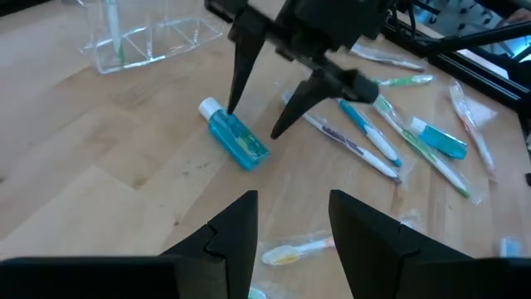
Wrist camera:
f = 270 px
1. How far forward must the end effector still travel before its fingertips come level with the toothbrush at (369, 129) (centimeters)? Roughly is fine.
About 25 cm.
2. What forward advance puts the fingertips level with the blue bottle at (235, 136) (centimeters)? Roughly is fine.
About 17 cm.
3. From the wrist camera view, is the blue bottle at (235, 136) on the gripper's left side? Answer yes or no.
Yes.
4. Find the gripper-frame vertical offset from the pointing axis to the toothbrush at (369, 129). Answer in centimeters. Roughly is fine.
Down 4 cm.
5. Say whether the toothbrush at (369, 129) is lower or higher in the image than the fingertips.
Higher.
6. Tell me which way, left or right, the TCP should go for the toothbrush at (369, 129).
Right.
